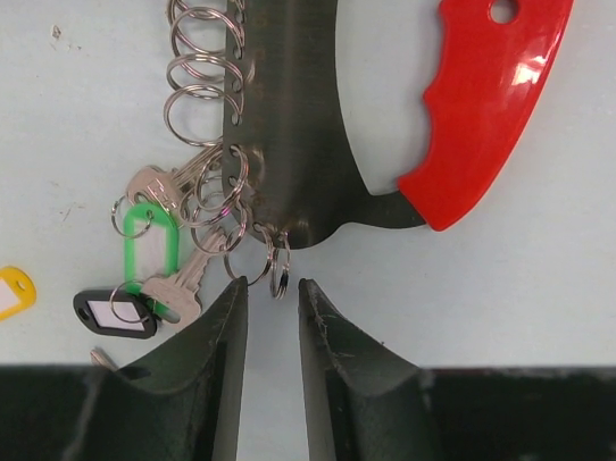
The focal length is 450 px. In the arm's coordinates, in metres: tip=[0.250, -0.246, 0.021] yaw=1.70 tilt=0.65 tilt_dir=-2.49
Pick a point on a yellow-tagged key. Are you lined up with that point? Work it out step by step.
Yellow-tagged key: at (3, 294)
Where the gripper would land if lowered vertically: (283, 273)
Offset right in the picture ≈ -0.144 m
Offset up in the picture ≈ -0.032 m
Picture right, in the arm's axes = (cos(yaw), sin(yaw)) = (cos(1.70), sin(1.70)) = (-0.129, 0.992)
Picture up, in the arm's axes = (-sin(yaw), cos(yaw)) = (-0.992, -0.129)
Move = offset right × picture right + offset up × picture up = -0.144 × (-0.129, 0.992) + (-0.032) × (-0.992, -0.129) = (0.050, -0.139) m
New position = tip + move = (0.250, -0.246) + (0.050, -0.139) = (0.300, -0.385) m
Distance to move = √(0.050² + (-0.139)²) = 0.148 m
Lined up (within 0.02 m)? 0.148 ≥ 0.02, so no
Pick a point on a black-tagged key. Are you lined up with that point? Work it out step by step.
Black-tagged key: at (134, 321)
Where the gripper would land if lowered vertically: (283, 273)
Offset right in the picture ≈ -0.062 m
Offset up in the picture ≈ -0.026 m
Picture right, in the arm's axes = (cos(yaw), sin(yaw)) = (cos(1.70), sin(1.70)) = (-0.129, 0.992)
Picture up, in the arm's axes = (-sin(yaw), cos(yaw)) = (-0.992, -0.129)
Move = offset right × picture right + offset up × picture up = -0.062 × (-0.129, 0.992) + (-0.026) × (-0.992, -0.129) = (0.034, -0.058) m
New position = tip + move = (0.250, -0.246) + (0.034, -0.058) = (0.284, -0.304) m
Distance to move = √(0.034² + (-0.058)²) = 0.067 m
Lined up (within 0.02 m)? 0.067 ≥ 0.02, so no
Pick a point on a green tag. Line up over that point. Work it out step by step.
Green tag: at (152, 253)
Where the gripper would land if lowered vertically: (283, 273)
Offset right in the picture ≈ -0.054 m
Offset up in the picture ≈ 0.002 m
Picture right, in the arm's axes = (cos(yaw), sin(yaw)) = (cos(1.70), sin(1.70)) = (-0.129, 0.992)
Picture up, in the arm's axes = (-sin(yaw), cos(yaw)) = (-0.992, -0.129)
Move = offset right × picture right + offset up × picture up = -0.054 × (-0.129, 0.992) + 0.002 × (-0.992, -0.129) = (0.005, -0.054) m
New position = tip + move = (0.250, -0.246) + (0.005, -0.054) = (0.255, -0.300) m
Distance to move = √(0.005² + (-0.054)²) = 0.054 m
Lined up before the move (within 0.02 m)? 0.054 ≥ 0.02, so no
